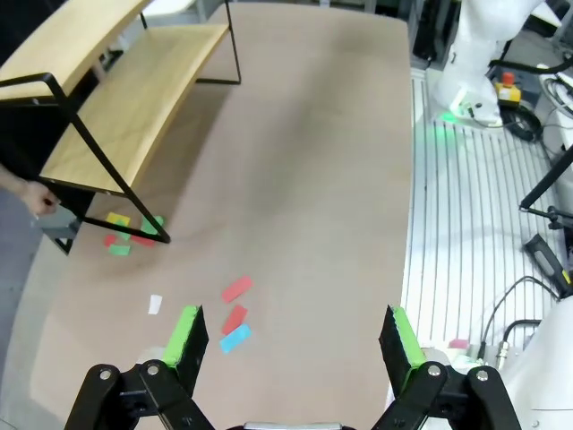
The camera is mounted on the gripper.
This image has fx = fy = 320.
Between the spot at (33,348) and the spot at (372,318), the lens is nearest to the spot at (372,318).
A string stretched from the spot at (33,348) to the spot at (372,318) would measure 1803 mm.
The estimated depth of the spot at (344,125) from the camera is 635 mm.
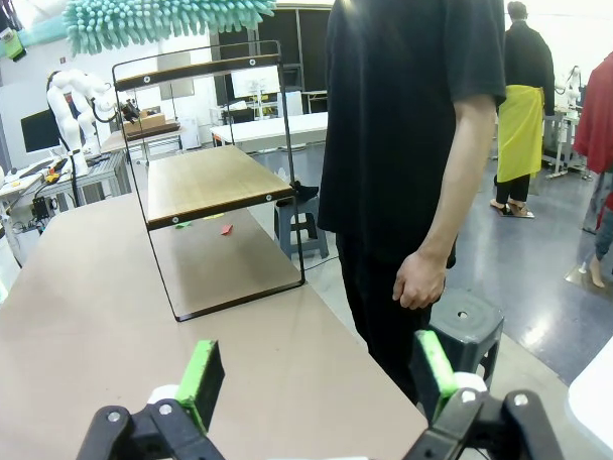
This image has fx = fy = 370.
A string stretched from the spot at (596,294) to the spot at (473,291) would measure 891 mm.
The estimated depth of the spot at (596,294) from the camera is 1774 mm.
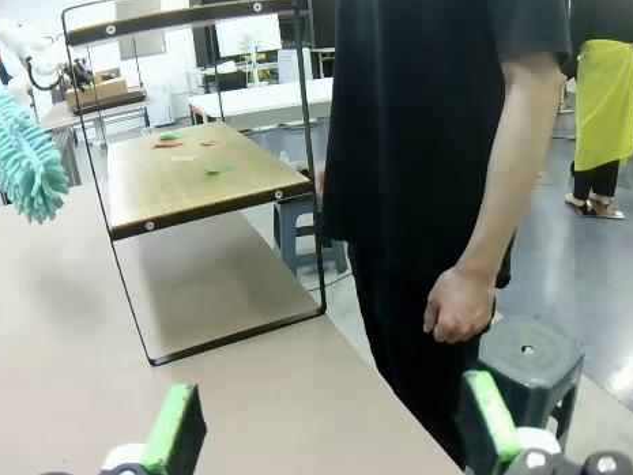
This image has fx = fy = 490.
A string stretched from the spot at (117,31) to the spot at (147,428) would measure 356 mm.
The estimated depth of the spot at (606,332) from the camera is 1840 mm.
